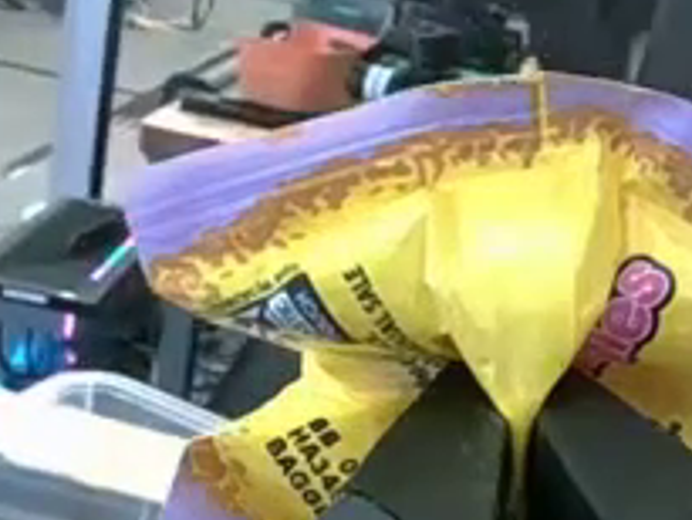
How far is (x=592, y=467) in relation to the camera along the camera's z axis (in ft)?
0.257

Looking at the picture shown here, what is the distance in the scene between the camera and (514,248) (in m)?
0.097

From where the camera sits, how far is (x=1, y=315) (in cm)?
177.4

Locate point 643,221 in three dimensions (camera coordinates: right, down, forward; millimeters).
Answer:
(28, -4, 103)

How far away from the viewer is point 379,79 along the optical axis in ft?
5.130

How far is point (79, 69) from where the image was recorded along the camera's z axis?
3.230 m

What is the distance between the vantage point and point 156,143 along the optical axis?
167.9 centimetres

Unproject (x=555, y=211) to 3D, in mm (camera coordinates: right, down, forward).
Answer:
(19, -5, 100)

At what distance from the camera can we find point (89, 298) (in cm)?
175.9

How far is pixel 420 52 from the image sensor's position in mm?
1617

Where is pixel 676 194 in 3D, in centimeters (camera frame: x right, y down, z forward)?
(3.2, -0.6, 10.5)

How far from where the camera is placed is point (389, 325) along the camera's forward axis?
0.334 feet

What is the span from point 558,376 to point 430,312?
1.3 centimetres
